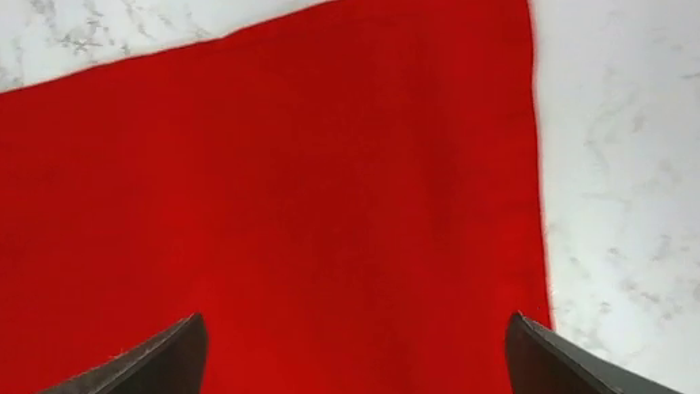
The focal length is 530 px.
How far ahead, along the approach direction, is the red fabric at (x=314, y=180) from the gripper fingers? Roughly is fine. Tell me briefly.
Around 169 mm forward.
lateral offset of the red fabric at (x=314, y=180) from the gripper fingers? Roughly is fine. Tell me briefly.
Estimate: 26 mm to the left.
